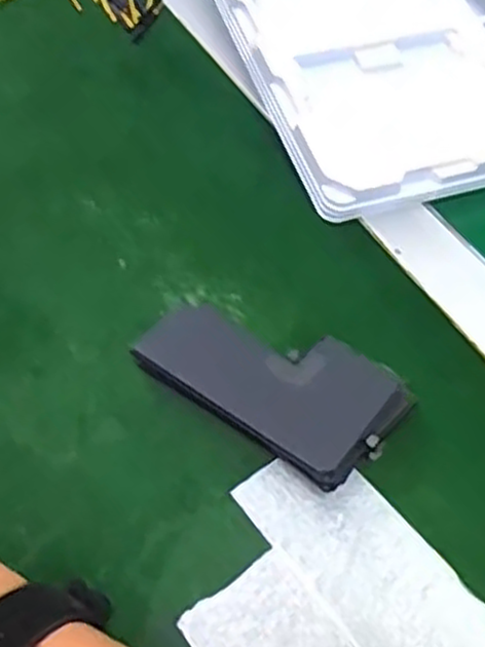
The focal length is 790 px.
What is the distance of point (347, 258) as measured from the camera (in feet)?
1.407

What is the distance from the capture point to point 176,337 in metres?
0.367

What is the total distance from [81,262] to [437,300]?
189 mm

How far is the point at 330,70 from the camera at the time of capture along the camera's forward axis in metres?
0.485

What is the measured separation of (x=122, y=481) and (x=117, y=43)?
0.356 metres

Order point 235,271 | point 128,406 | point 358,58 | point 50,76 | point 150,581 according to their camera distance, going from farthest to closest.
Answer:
point 50,76, point 358,58, point 235,271, point 128,406, point 150,581

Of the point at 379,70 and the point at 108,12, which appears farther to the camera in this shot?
the point at 108,12

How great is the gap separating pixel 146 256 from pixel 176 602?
192mm

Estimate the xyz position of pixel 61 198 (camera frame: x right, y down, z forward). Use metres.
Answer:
(-0.108, -0.075, 0.466)

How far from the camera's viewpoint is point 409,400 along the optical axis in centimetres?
35.7

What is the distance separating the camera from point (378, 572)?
0.319m

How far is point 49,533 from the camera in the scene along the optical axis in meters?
0.325

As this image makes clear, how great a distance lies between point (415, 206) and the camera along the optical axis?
454 mm

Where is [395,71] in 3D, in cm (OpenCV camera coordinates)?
(9.6, -15.8, 48.9)

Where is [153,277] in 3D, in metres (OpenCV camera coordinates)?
(-0.048, -0.025, 0.425)

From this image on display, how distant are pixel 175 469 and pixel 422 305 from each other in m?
0.156

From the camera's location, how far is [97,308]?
40.3 centimetres

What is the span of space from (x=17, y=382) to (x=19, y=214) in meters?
0.127

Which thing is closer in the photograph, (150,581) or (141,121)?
(150,581)

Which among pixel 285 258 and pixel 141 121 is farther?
pixel 141 121

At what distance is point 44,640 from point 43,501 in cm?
9.9

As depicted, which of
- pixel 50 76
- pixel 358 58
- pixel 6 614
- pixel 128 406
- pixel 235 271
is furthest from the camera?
pixel 50 76

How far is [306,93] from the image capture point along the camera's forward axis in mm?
474
